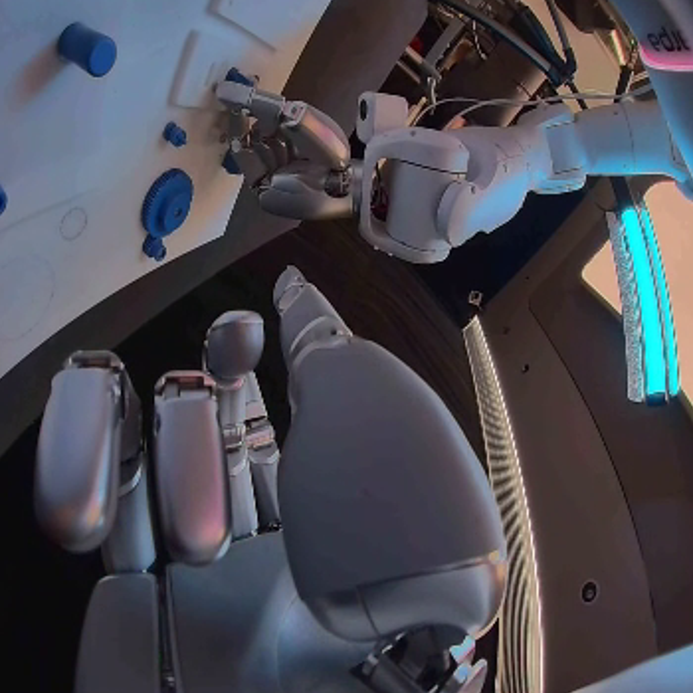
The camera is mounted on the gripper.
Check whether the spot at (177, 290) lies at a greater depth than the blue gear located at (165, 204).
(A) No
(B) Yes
B
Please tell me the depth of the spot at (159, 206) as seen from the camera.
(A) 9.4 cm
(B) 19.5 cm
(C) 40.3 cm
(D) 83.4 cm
B
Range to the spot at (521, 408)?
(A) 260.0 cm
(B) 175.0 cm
B
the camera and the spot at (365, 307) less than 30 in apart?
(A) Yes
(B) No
B
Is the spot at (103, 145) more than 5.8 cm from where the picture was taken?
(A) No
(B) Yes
B
